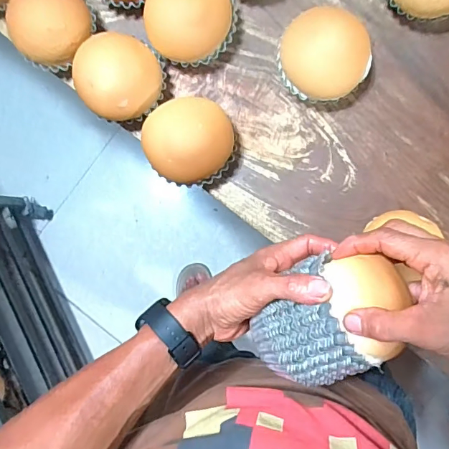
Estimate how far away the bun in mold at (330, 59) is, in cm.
46.4
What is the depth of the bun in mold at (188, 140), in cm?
48.2
